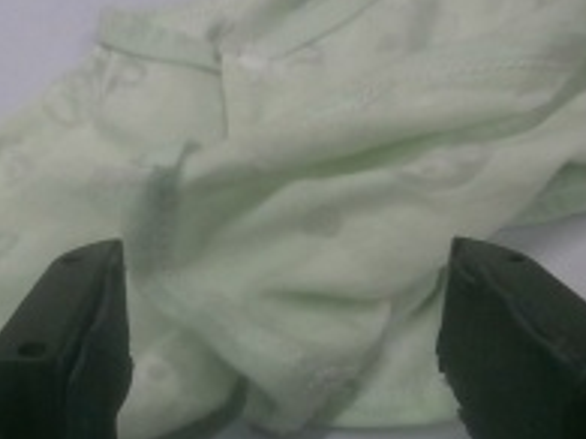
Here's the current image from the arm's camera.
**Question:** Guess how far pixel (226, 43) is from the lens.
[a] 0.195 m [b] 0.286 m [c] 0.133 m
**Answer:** [a]

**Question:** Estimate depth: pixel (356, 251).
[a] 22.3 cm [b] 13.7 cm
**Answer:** [b]

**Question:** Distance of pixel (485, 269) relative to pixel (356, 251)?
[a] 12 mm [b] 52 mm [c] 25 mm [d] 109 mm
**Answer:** [b]

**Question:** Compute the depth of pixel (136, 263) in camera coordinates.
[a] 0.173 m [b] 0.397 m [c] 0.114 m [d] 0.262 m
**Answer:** [c]

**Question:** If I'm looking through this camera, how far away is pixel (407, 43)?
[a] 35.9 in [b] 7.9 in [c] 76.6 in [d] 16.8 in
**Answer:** [b]

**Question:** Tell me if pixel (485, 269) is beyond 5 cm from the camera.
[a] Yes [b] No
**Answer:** [a]

